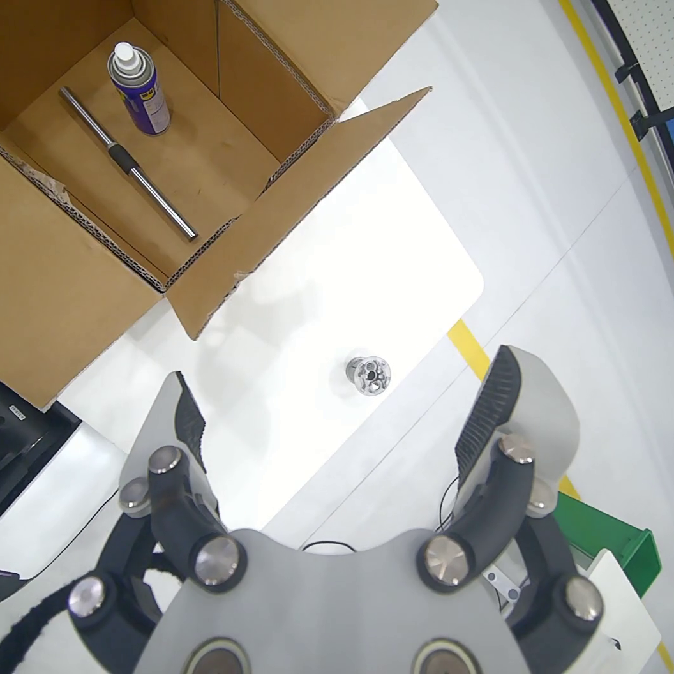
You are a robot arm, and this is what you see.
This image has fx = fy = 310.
Roughly how far is the can seen at <138, 89> from the rod seen at <127, 163> in the actual scene? Answer in a sentence.
My estimate is 9.8 cm.
